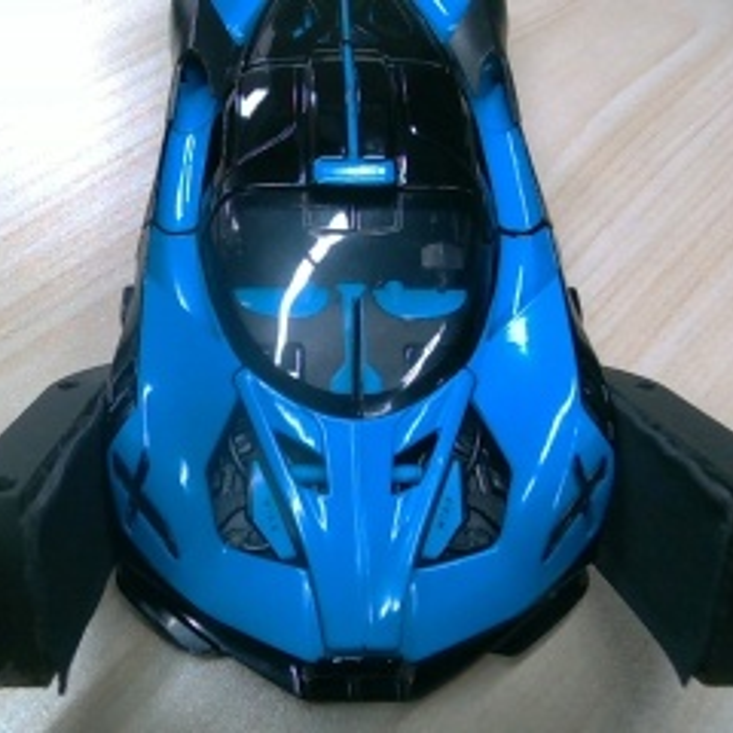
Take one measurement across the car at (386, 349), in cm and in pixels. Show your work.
Actual span ≈ 6.0 cm
Opposite edges: (120, 349), (590, 349)
Span in pixels = 590 − 120 = 470 px
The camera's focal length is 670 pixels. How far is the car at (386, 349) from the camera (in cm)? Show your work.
Depth = focal length × actual span ÷ span in pixels = 670 × 6.0 ÷ 470 = 8.6 cm
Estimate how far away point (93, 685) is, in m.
0.092
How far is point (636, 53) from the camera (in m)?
0.164
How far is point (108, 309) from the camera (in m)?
0.124
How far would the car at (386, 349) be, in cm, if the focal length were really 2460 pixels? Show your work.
Depth = focal length × actual span ÷ span in pixels = 2460 × 6.0 ÷ 470 = 31.4 cm
